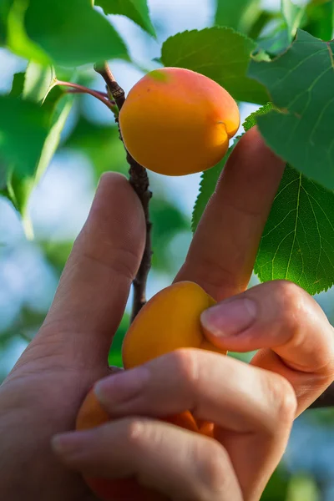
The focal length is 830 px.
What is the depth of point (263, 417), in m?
0.318
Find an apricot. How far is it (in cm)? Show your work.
Location: (178, 121)
Edges: (119, 121), (239, 122)
Apparent size = sqrt((239 - 119)^2 + (122 - 121)^2) = 120 px
True size ≈ 4.6 cm
Depth = focal length * true size / apparent size = 830 * 4.6 / 120 = 31.8 cm
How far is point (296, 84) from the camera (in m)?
0.296
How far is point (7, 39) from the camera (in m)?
0.231
